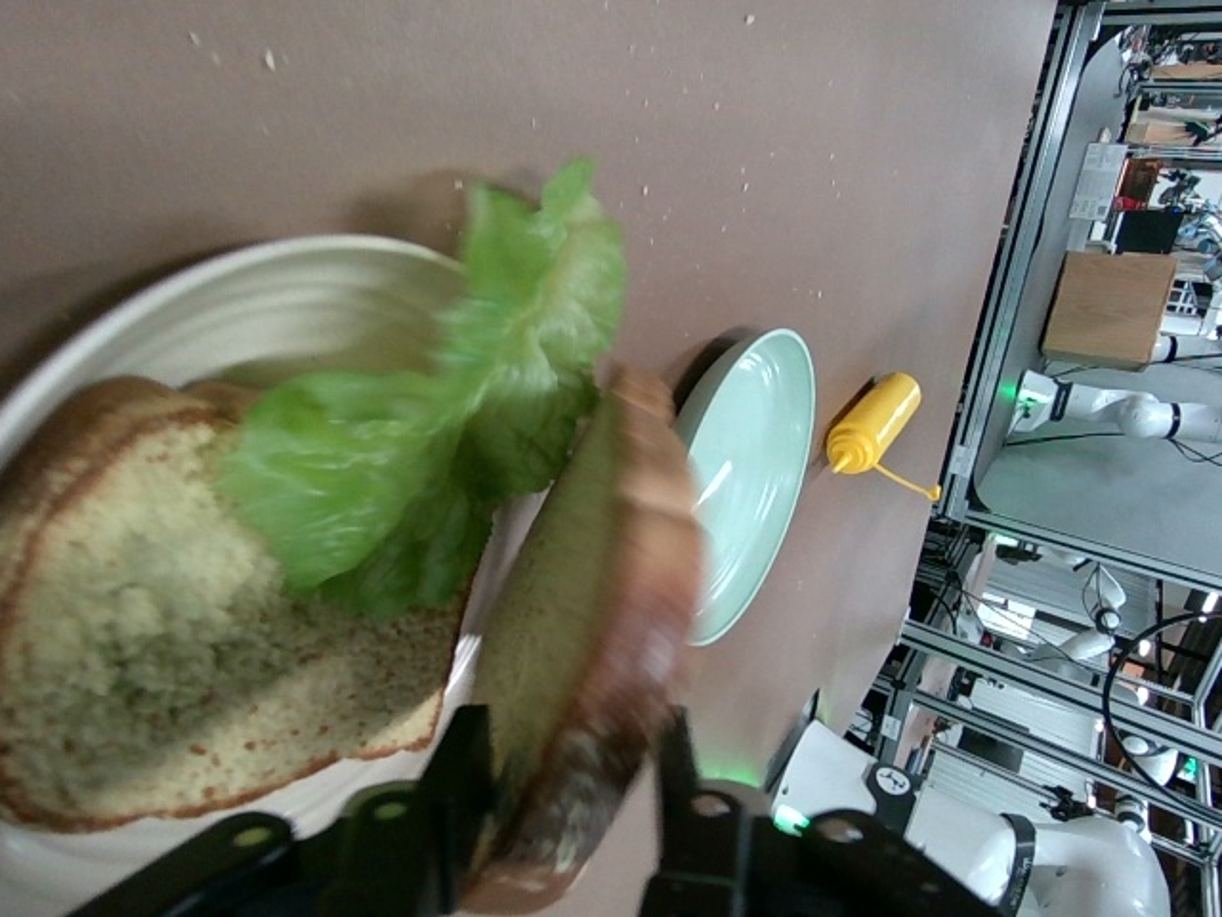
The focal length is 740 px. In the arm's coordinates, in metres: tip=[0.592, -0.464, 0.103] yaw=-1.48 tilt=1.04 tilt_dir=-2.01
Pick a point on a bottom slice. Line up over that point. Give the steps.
Bottom slice: at (174, 633)
Going straight down, the gripper lands at: (322, 604)
Error right in the picture: about -0.036 m
Error up in the picture: about 0.015 m, after correcting for the viewing angle (in raw pixels, the point is below the landing spot)
Picture right, in the arm's axes = (cos(yaw), sin(yaw)) = (cos(-1.48), sin(-1.48)) = (0.091, -0.996)
Picture up, in the arm's axes = (-sin(yaw), cos(yaw)) = (0.996, 0.091)
Move = error right * picture right + error up * picture up = -0.036 * (0.091, -0.996) + 0.015 * (0.996, 0.091) = (0.012, 0.037) m
Target = tip + move = (0.592, -0.464) + (0.012, 0.037) = (0.604, -0.427) m
Distance to move = sqrt(0.012^2 + 0.037^2) = 0.039 m
Lined up before moving (within 0.02 m)? 0.039 >= 0.02, so no
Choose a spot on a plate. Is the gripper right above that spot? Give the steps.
Plate: at (231, 295)
Going straight down, the gripper lands at: (322, 604)
Error right in the picture: about 0.008 m, after correcting for the viewing angle (in raw pixels, the point is left of the landing spot)
Error up in the picture: about 0.085 m
Picture right, in the arm's axes = (cos(yaw), sin(yaw)) = (cos(-1.48), sin(-1.48)) = (0.091, -0.996)
Picture up, in the arm's axes = (-sin(yaw), cos(yaw)) = (0.996, 0.091)
Move = error right * picture right + error up * picture up = 0.008 * (0.091, -0.996) + 0.085 * (0.996, 0.091) = (0.085, 0.000) m
Target = tip + move = (0.592, -0.464) + (0.085, 0.000) = (0.677, -0.464) m
Distance to move = sqrt(0.085^2 + 0.000^2) = 0.085 m
Lined up (within 0.02 m)? 0.085 >= 0.02, so no
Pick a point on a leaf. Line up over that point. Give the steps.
Leaf: at (422, 440)
Going straight down, the gripper lands at: (322, 604)
Error right in the picture: about 0.034 m
Error up in the picture: about 0.040 m
Picture right, in the arm's axes = (cos(yaw), sin(yaw)) = (cos(-1.48), sin(-1.48)) = (0.091, -0.996)
Picture up, in the arm's axes = (-sin(yaw), cos(yaw)) = (0.996, 0.091)
Move = error right * picture right + error up * picture up = 0.034 * (0.091, -0.996) + 0.040 * (0.996, 0.091) = (0.043, -0.030) m
Target = tip + move = (0.592, -0.464) + (0.043, -0.030) = (0.635, -0.494) m
Distance to move = sqrt(0.043^2 + (-0.030)^2) = 0.052 m
Lined up before moving (within 0.02 m)? 0.052 >= 0.02, so no
